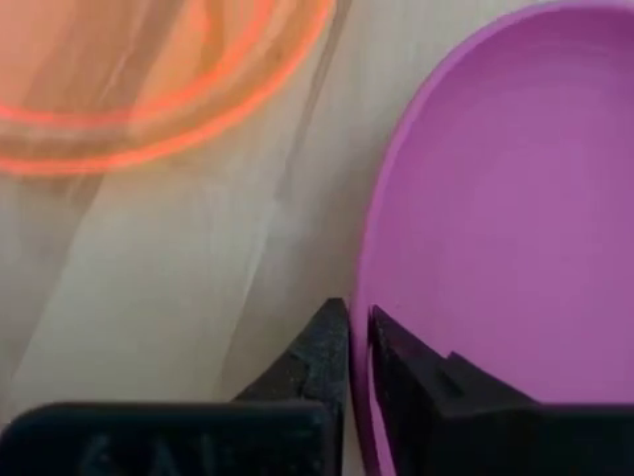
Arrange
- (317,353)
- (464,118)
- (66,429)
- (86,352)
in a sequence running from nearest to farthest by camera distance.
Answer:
(66,429)
(317,353)
(86,352)
(464,118)

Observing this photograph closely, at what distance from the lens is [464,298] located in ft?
0.434

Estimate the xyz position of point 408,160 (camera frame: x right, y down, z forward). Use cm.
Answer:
(2.6, -2.2, 12.0)

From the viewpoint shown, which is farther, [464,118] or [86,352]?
[464,118]

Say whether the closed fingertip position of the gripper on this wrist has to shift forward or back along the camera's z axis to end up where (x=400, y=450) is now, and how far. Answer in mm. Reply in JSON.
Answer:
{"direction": "back", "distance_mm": 35}

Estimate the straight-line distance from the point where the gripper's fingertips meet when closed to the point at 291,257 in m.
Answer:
0.026

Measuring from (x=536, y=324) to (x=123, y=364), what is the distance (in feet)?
0.411

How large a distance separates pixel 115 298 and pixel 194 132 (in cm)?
5.0

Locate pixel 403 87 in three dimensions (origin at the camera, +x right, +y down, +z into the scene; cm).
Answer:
(2.8, -4.9, 14.0)

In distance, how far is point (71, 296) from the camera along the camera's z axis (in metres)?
0.108

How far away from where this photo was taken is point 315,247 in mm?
125

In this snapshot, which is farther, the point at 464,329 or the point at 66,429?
the point at 464,329

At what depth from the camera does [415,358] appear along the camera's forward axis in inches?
2.87

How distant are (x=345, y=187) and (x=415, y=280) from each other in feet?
0.114

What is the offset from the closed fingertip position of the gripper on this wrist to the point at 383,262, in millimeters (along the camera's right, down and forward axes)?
(9, -13, 5)

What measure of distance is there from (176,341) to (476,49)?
11.6cm

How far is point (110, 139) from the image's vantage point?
0.380 ft

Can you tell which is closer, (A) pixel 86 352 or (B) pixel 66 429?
(B) pixel 66 429

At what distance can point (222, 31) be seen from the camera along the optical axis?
128 millimetres

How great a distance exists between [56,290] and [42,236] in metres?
0.014

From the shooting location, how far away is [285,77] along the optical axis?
13.1 cm

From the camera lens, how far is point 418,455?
0.066 m

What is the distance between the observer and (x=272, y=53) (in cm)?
13.1

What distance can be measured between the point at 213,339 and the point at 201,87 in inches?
2.82

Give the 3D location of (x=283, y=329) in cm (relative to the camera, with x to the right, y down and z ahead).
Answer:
(-0.9, 2.6, 12.0)

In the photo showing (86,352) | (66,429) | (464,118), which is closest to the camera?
(66,429)

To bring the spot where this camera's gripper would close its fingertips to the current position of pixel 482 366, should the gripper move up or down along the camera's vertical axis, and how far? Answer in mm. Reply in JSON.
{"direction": "down", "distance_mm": 21}
